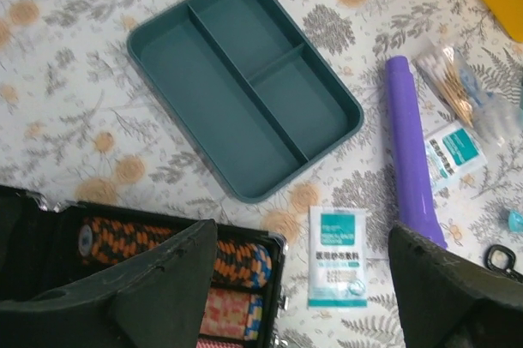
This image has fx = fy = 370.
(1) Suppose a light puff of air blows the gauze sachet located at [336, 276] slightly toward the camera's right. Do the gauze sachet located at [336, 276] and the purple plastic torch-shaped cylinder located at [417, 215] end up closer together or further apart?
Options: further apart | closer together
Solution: closer together
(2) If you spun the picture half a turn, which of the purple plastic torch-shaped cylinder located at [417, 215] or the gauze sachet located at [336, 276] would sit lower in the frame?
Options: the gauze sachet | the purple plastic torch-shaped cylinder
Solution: the purple plastic torch-shaped cylinder
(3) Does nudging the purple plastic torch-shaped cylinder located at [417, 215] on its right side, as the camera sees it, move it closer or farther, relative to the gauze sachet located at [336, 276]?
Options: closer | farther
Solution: closer
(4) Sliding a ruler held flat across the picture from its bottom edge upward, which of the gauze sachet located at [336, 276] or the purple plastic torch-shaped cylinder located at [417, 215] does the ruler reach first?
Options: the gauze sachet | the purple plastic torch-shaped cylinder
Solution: the gauze sachet
